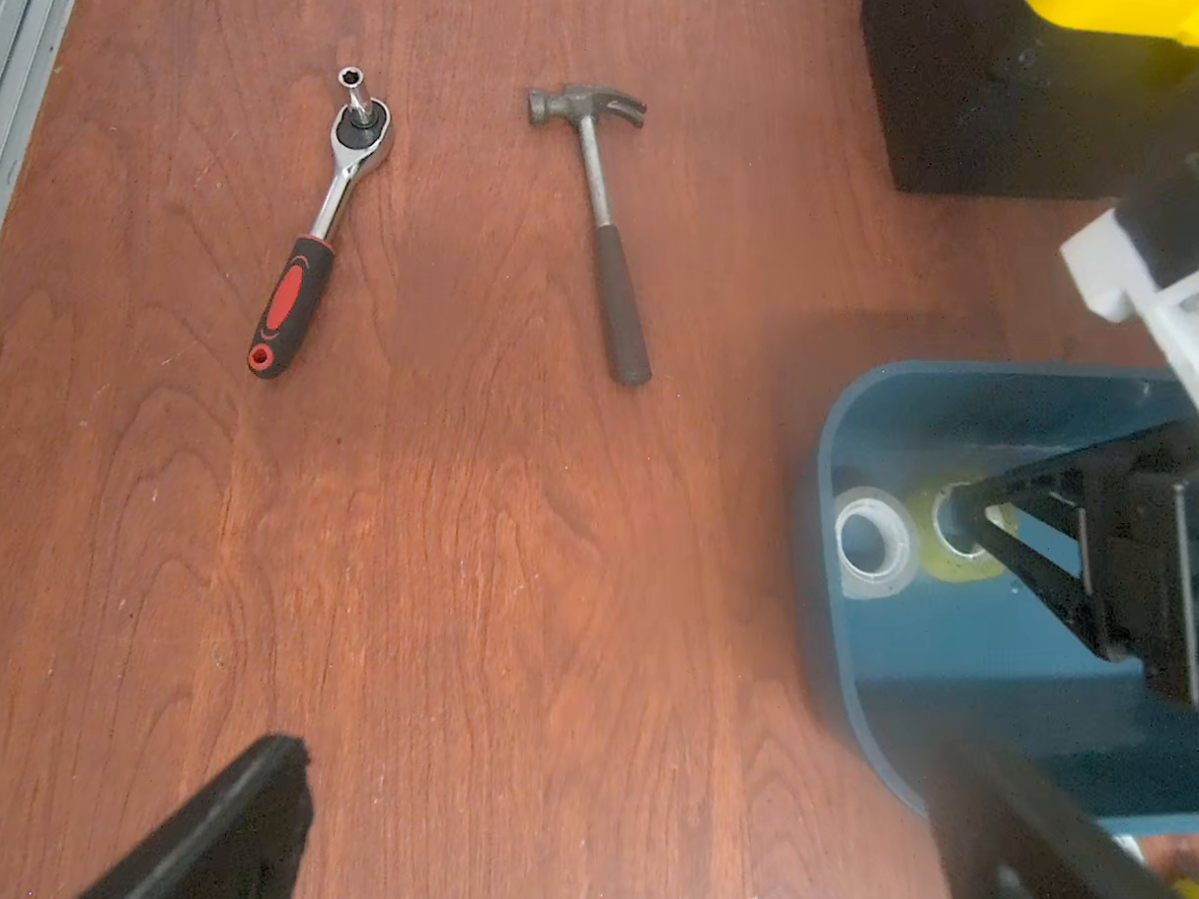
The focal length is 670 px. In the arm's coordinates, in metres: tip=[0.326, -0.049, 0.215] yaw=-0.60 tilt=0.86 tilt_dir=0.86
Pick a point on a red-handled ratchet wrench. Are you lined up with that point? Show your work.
Red-handled ratchet wrench: at (316, 246)
Where the gripper would land if it went straight down: (567, 691)
Gap right in the image ~ -0.129 m
Gap up in the image ~ 0.187 m
Image right, in the arm's axes = (cos(yaw), sin(yaw)) = (cos(-0.60), sin(-0.60)) = (0.825, -0.565)
Image up, in the arm's axes = (-sin(yaw), cos(yaw)) = (0.565, 0.825)
Move = gap right * image right + gap up * image up = -0.129 * (0.825, -0.565) + 0.187 * (0.565, 0.825) = (-0.001, 0.227) m
Target = tip + move = (0.326, -0.049) + (-0.001, 0.227) = (0.325, 0.178) m
Length of the move = sqrt((-0.001)**2 + 0.227**2) = 0.227 m
Lined up (within 0.02 m)? 0.227 >= 0.02, so no
